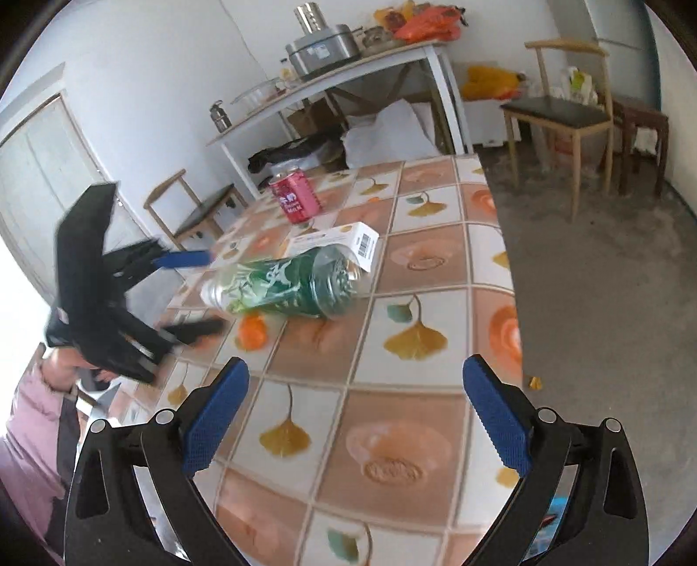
[request] If I'm looking through this camera, how far away is the green plastic bottle at (284,283)?
[reply] About 24.6 centimeters.
[request] If I'm looking through this camera, how far away is the tiled counter at (420,261)?
[reply] About 25.6 centimeters.
[request] If I'm looking through this camera, how far away is the spot at (356,63)?
[reply] About 68.4 centimeters.
[request] If I'm looking through this camera, how far away is the spot at (470,176)?
[reply] About 34.0 centimeters.
